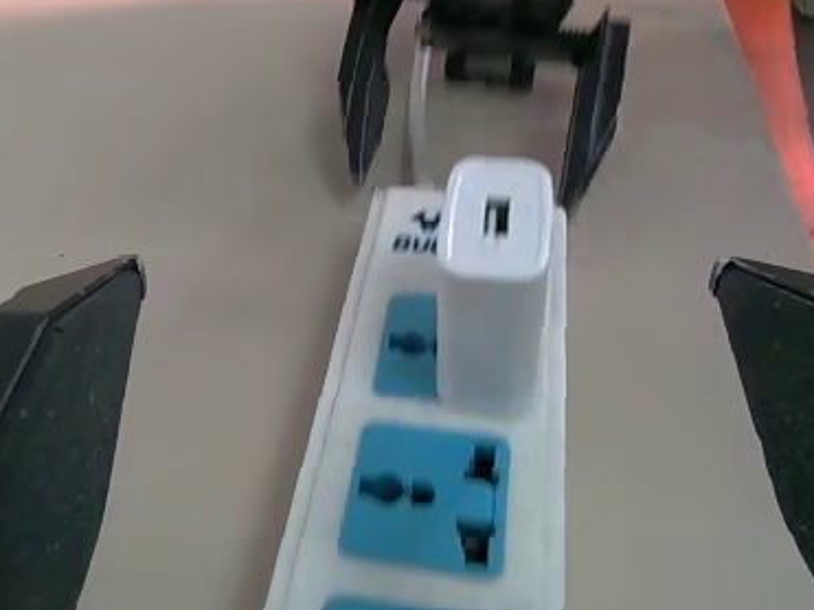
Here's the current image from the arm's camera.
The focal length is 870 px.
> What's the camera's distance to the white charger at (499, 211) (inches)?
7.3
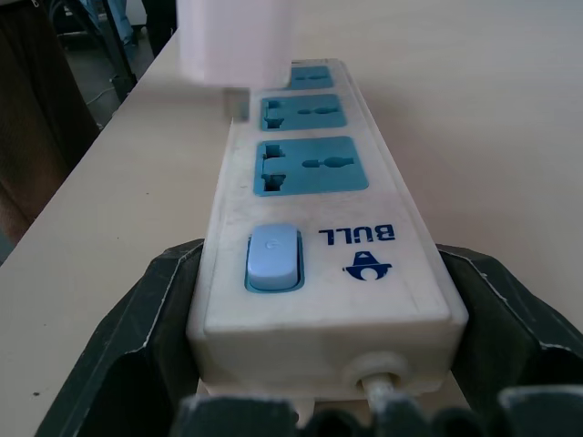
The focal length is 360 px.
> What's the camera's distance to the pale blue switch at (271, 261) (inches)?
2.9
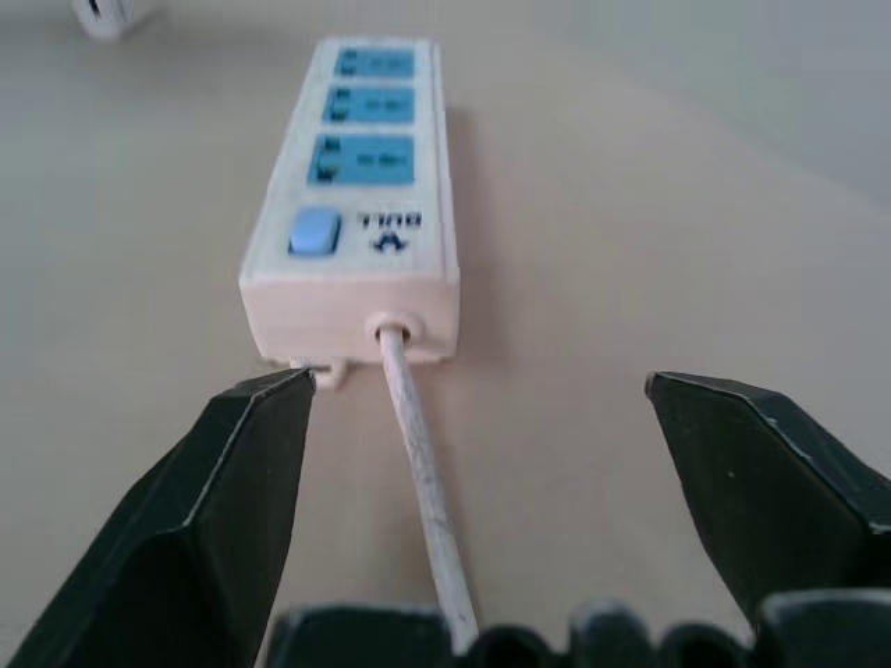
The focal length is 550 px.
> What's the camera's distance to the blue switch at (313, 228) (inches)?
5.9
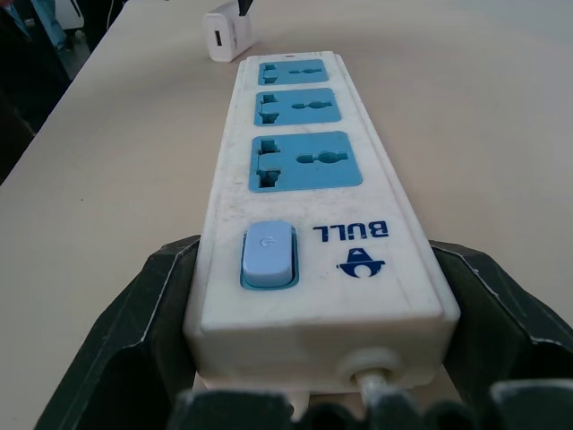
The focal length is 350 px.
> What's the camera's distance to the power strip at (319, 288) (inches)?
2.9
